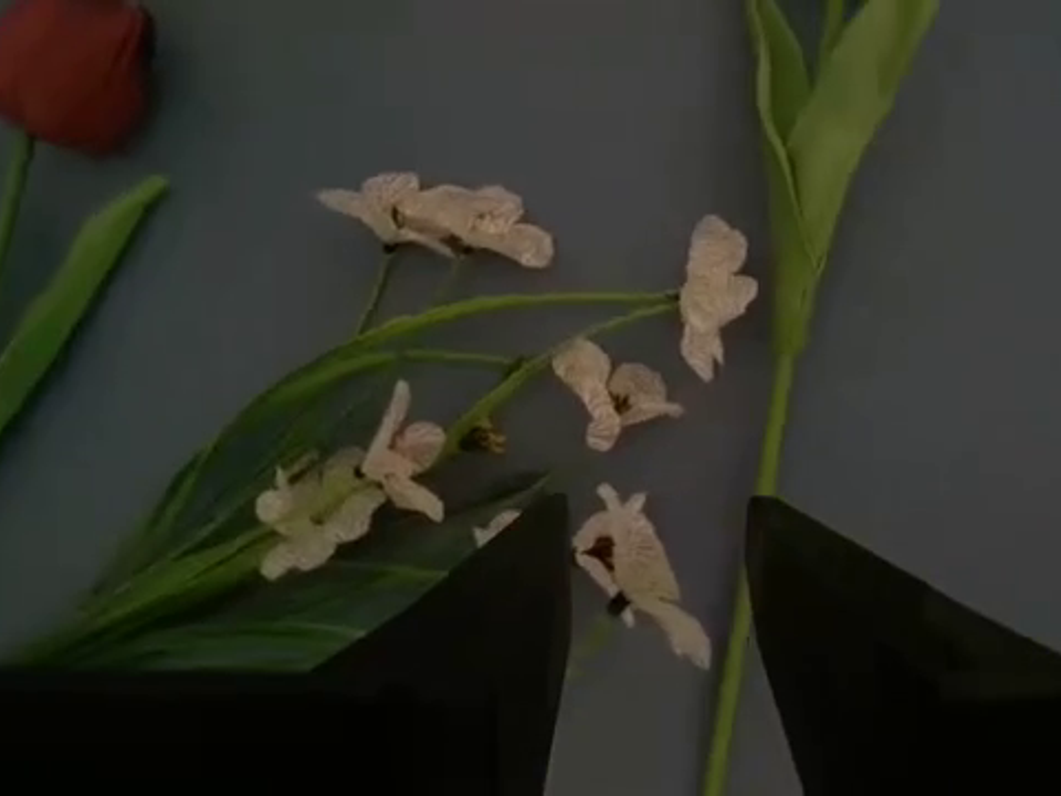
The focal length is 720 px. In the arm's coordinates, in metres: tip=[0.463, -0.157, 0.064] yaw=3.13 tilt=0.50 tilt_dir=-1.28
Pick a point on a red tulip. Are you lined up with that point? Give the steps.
Red tulip: at (62, 67)
Spot straight below the gripper: (684, 510)
Error right in the image ~ -0.149 m
Error up in the image ~ 0.108 m
Image right, in the arm's axes = (cos(yaw), sin(yaw)) = (cos(3.13), sin(3.13)) = (-1.000, 0.012)
Image up, in the arm's axes = (-sin(yaw), cos(yaw)) = (-0.012, -1.000)
Move = error right * image right + error up * image up = -0.149 * (-1.000, 0.012) + 0.108 * (-0.012, -1.000) = (0.148, -0.110) m
New position = tip + move = (0.463, -0.157) + (0.148, -0.110) = (0.611, -0.267) m
Distance to move = sqrt(0.148**2 + (-0.110)**2) = 0.184 m
Lined up (within 0.02 m)? 0.184 >= 0.02, so no
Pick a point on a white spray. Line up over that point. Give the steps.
White spray: at (469, 432)
Spot straight below the gripper: (684, 510)
Error right in the image ~ -0.051 m
Error up in the image ~ 0.018 m
Image right, in the arm's axes = (cos(yaw), sin(yaw)) = (cos(3.13), sin(3.13)) = (-1.000, 0.012)
Image up, in the arm's axes = (-sin(yaw), cos(yaw)) = (-0.012, -1.000)
Move = error right * image right + error up * image up = -0.051 * (-1.000, 0.012) + 0.018 * (-0.012, -1.000) = (0.051, -0.019) m
New position = tip + move = (0.463, -0.157) + (0.051, -0.019) = (0.514, -0.176) m
Distance to move = sqrt(0.051**2 + (-0.019)**2) = 0.054 m
Lined up before moving (within 0.02 m)? 0.054 >= 0.02, so no
